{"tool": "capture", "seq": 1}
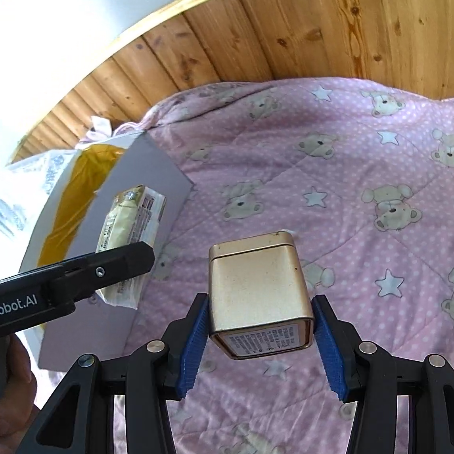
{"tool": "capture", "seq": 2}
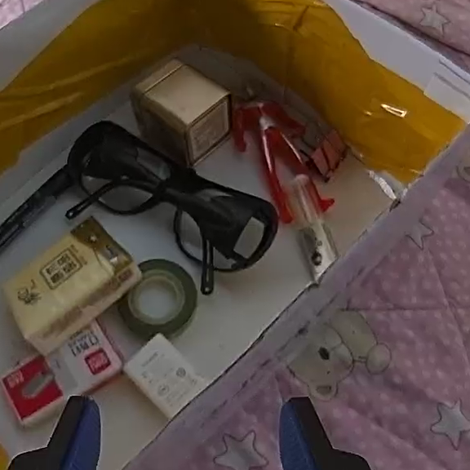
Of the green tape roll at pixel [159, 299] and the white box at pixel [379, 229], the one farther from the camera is the green tape roll.
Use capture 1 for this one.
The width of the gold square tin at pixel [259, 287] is 1.8 inches.
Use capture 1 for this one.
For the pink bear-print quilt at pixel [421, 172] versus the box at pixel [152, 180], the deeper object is the box.
